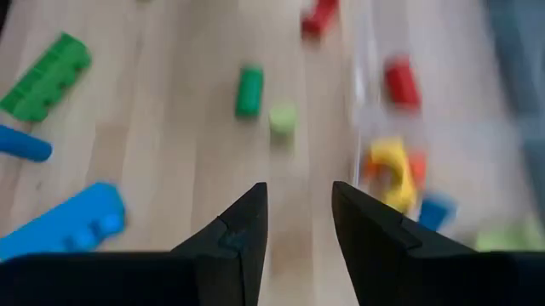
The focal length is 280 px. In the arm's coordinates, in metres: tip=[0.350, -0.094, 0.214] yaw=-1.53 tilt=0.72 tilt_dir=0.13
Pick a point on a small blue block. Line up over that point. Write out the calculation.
Small blue block: pixel (438, 211)
Where the gripper would land: (297, 238)
Error right in the picture ≈ 0.140 m
Error up in the picture ≈ 0.022 m
Picture right, in the arm's axes = (cos(yaw), sin(yaw)) = (cos(-1.53), sin(-1.53)) = (0.041, -0.999)
Picture up, in the arm's axes = (-sin(yaw), cos(yaw)) = (0.999, 0.041)
Move = error right × picture right + error up × picture up = 0.140 × (0.041, -0.999) + 0.022 × (0.999, 0.041) = (0.028, -0.139) m
Goal = tip + move = (0.350, -0.094) + (0.028, -0.139) = (0.378, -0.233) m
Distance to move = √(0.028² + (-0.139)²) = 0.142 m
Lined up already (within 0.02 m)? 0.142 ≥ 0.02, so no
